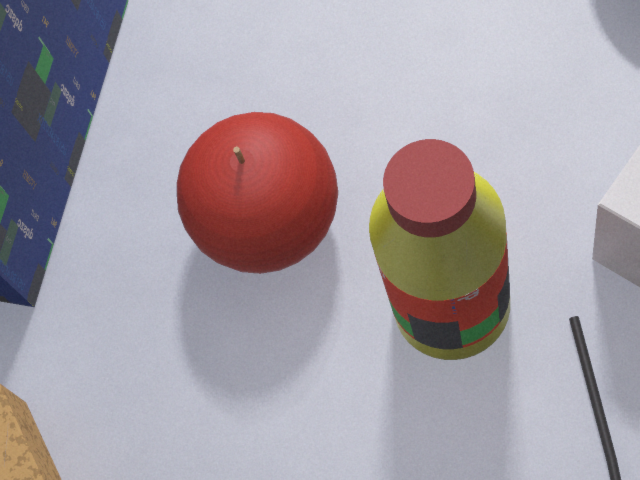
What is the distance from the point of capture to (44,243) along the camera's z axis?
0.571 meters

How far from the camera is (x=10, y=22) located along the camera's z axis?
511 millimetres

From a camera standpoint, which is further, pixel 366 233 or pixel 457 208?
pixel 366 233

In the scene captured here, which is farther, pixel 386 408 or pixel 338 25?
pixel 338 25

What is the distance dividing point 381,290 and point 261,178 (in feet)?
0.252

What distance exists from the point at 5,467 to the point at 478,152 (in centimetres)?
23.5

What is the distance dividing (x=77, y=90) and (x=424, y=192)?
0.214 meters

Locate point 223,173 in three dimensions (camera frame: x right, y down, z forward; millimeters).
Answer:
(-38, -26, 513)

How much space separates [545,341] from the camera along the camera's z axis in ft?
1.742

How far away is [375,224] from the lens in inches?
18.14

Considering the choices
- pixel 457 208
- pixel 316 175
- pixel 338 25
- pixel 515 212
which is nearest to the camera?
pixel 457 208

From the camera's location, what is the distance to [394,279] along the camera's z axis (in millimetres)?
464

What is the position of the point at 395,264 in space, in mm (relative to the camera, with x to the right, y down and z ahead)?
(26, 8, 455)

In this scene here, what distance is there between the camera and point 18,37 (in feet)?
1.704

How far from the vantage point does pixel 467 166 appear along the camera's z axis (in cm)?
42.9

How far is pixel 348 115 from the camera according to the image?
583 mm

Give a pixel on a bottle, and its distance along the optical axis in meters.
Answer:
[442, 251], 0.443 meters

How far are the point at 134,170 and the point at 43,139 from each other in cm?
4.9
